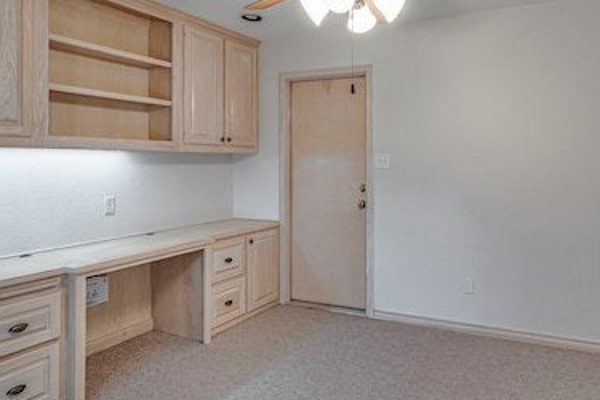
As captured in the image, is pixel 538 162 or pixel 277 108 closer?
pixel 538 162

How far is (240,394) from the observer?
2713 mm

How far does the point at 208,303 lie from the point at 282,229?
3.31ft

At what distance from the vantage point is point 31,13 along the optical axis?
2642mm

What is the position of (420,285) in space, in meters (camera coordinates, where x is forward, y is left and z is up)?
(3.55, -0.96, -0.67)

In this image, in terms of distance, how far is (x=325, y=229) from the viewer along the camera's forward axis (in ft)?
13.5

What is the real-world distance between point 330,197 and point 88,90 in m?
1.99

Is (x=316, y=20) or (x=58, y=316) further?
(x=58, y=316)

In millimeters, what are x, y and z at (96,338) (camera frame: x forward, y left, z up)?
(3508, 1353, -932)

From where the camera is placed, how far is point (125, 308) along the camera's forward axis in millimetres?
3704

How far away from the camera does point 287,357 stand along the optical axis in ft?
10.3

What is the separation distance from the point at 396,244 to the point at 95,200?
2.19m

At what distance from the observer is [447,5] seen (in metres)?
3.01

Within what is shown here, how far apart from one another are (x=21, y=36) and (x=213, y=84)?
1385 mm

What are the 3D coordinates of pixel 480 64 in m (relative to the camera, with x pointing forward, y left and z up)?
(3.14, -1.35, 1.01)

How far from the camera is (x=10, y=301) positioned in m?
2.42

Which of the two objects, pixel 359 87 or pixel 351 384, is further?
pixel 359 87

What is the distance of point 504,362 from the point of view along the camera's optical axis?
9.33ft

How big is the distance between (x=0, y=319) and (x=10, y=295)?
11 centimetres

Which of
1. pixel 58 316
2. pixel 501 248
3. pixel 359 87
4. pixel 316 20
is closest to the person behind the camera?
pixel 316 20

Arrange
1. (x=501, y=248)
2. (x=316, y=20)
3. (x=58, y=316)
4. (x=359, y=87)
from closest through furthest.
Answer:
1. (x=316, y=20)
2. (x=58, y=316)
3. (x=501, y=248)
4. (x=359, y=87)

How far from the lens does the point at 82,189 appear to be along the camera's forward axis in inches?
131

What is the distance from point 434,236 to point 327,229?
1.02 m
